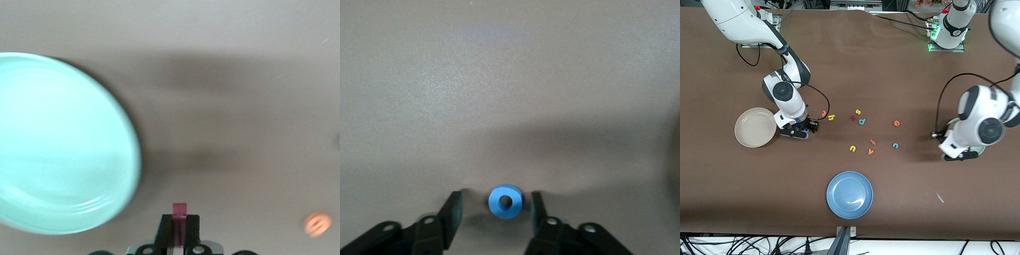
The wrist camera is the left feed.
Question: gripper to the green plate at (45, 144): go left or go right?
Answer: Left

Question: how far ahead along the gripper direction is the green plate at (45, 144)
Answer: Approx. 116 millimetres

